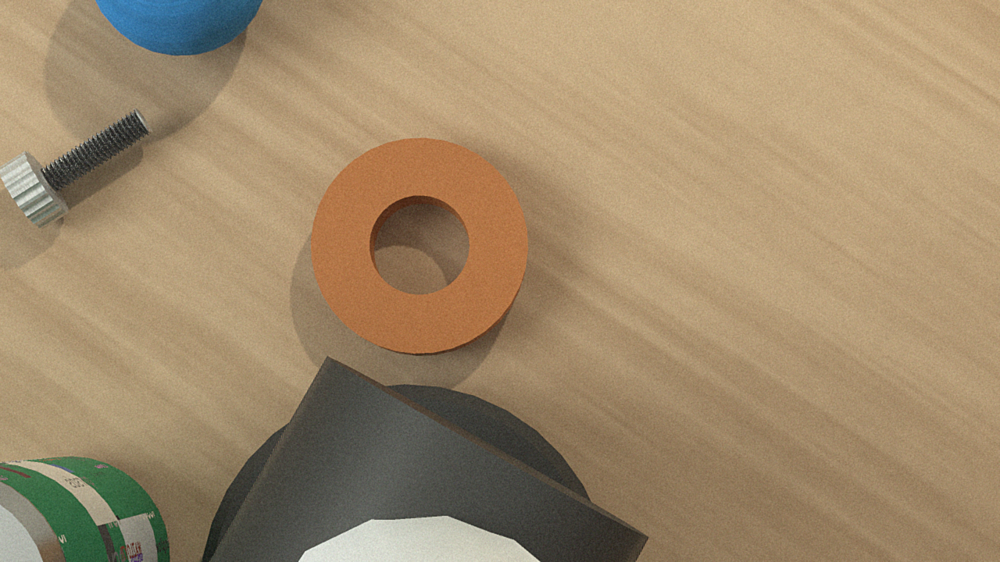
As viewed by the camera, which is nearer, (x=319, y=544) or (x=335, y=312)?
(x=319, y=544)

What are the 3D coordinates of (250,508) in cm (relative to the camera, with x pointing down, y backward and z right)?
(5.6, -37.3, -6.2)

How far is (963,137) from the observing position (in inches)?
19.89

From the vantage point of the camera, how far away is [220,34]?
47.4 centimetres

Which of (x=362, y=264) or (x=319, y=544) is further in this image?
(x=362, y=264)

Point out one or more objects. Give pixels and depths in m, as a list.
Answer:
- bolt (48,180): 0.488 m

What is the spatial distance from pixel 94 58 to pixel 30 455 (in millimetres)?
134

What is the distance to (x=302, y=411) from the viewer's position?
0.379m

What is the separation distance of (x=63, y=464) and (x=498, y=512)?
16.8 cm

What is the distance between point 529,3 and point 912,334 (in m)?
0.169

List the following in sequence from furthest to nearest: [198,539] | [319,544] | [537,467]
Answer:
[198,539]
[537,467]
[319,544]

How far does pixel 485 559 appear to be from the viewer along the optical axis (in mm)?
305

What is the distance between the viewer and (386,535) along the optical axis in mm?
332

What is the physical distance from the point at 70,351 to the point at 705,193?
21.7 centimetres

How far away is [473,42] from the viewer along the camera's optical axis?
50.8 cm

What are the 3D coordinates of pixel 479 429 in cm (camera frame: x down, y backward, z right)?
(4.5, -46.2, -0.6)

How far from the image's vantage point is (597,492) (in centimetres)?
49.5

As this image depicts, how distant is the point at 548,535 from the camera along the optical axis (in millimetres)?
352
